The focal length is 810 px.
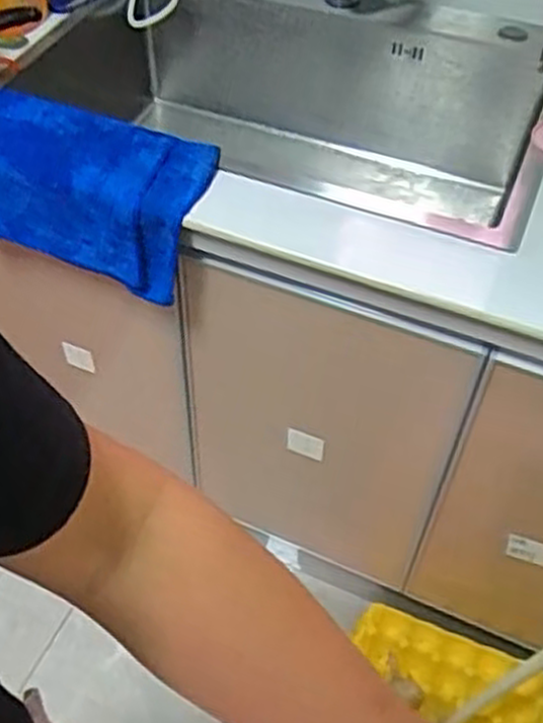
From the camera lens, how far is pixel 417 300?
2.496 ft

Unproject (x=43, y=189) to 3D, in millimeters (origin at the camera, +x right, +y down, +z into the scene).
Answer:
(-246, -185, 847)

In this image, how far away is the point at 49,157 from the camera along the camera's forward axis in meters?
0.843

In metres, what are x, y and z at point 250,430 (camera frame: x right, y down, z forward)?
(-0.028, 0.091, 1.066)

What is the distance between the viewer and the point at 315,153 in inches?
47.17

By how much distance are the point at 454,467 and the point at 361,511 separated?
0.562ft

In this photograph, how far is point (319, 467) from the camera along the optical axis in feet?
3.545

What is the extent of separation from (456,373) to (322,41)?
0.500m

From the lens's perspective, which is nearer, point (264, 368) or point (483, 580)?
point (264, 368)

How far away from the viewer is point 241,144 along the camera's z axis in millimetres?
1224

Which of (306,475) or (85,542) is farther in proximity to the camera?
(306,475)

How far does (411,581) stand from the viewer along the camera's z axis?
3.929 ft

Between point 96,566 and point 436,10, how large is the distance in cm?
92.9

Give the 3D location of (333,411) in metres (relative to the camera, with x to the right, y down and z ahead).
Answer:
(0.075, 0.060, 0.993)

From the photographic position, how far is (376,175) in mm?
1178

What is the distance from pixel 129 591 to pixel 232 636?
0.161 feet

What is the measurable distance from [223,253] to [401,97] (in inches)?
16.80

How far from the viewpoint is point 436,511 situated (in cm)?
108.6

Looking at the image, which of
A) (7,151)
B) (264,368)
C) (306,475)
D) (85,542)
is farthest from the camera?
(306,475)

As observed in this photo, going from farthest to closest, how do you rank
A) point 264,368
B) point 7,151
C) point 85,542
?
point 264,368, point 7,151, point 85,542

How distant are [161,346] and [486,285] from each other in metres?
0.430

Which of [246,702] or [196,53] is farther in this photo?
[196,53]

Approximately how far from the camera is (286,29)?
3.517ft
